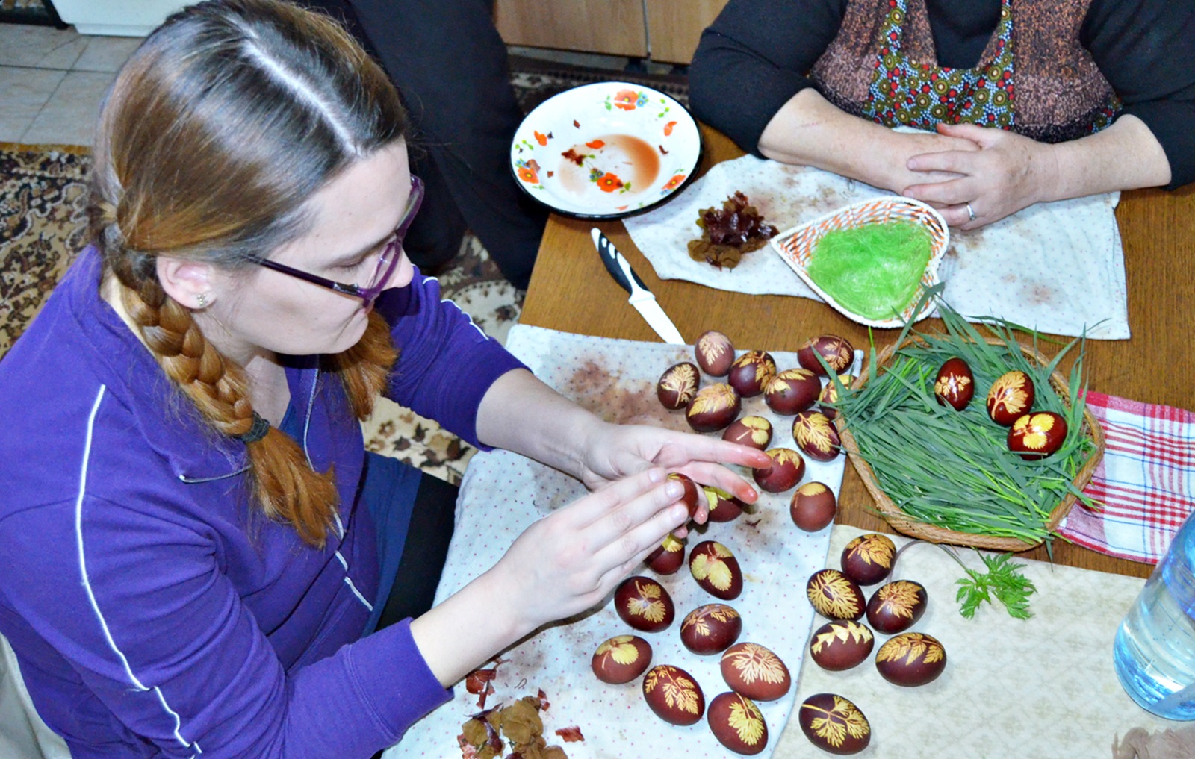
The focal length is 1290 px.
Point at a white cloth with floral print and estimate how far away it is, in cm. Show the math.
Location: (975, 263)
Edge pixels: (624, 220), (1122, 277)
Span in pixels = √((1122 - 624)² + (277 - 220)²) = 501 px
Real span ≈ 44.3 cm
Depth = focal length · real span / span in pixels = 1290 · 44.3 / 501 = 114.1 cm
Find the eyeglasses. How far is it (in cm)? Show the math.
Location: (382, 260)
Edge pixels: (312, 283), (422, 202)
Span in pixels = √((422 - 312)² + (283 - 202)²) = 137 px
Real span ≈ 9.6 cm
Depth = focal length · real span / span in pixels = 1290 · 9.6 / 137 = 90.4 cm
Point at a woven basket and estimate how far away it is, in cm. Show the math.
Location: (957, 536)
Edge pixels: (860, 476), (1103, 455)
Span in pixels = √((1103 - 860)² + (476 - 455)²) = 244 px
Real span ≈ 18.6 cm
Depth = focal length · real span / span in pixels = 1290 · 18.6 / 244 = 98.3 cm
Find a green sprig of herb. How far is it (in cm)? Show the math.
Location: (995, 586)
Edge pixels: (959, 587), (1035, 587)
Span in pixels = 1035 - 959 = 76 px
Real span ≈ 5.6 cm
Depth = focal length · real span / span in pixels = 1290 · 5.6 / 76 = 95.1 cm
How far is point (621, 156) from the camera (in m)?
1.248
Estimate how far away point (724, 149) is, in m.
1.248
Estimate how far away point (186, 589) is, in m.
0.876
